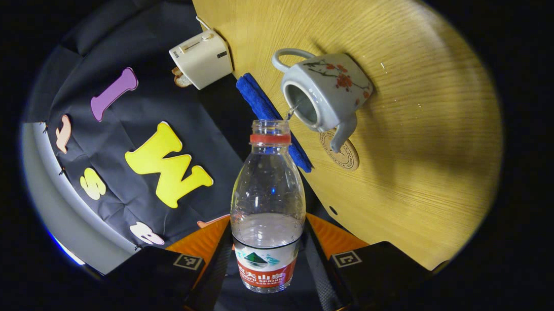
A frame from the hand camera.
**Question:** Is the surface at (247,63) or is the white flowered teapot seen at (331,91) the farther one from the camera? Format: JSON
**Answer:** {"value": "surface at (247,63)"}

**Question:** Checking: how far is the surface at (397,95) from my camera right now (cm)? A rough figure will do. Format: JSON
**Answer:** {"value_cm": 10}

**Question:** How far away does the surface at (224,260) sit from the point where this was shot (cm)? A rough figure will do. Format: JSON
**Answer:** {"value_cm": 9}

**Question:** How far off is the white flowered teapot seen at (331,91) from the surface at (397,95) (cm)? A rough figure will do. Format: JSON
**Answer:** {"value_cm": 7}

